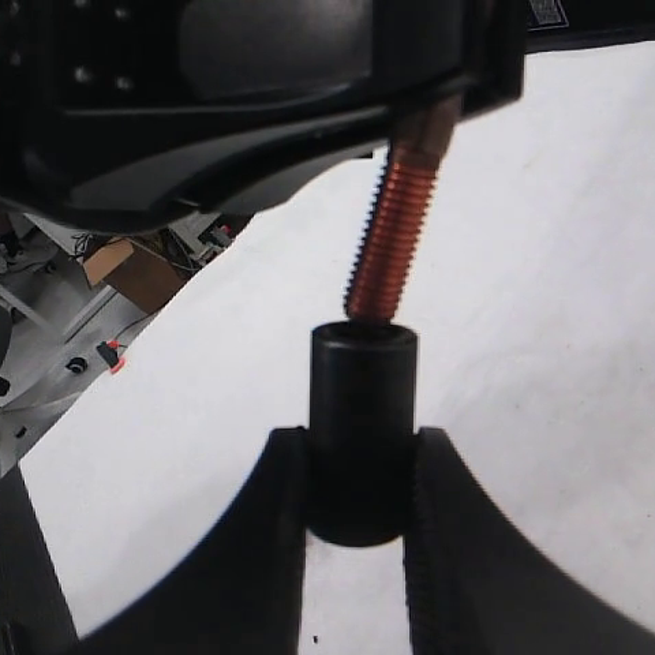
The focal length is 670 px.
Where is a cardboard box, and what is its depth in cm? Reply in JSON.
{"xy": [137, 272], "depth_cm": 228.8}
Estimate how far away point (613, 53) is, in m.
0.545
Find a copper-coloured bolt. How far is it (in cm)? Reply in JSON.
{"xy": [422, 139], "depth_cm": 10.3}
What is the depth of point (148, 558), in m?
0.457
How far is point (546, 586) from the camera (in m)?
0.077
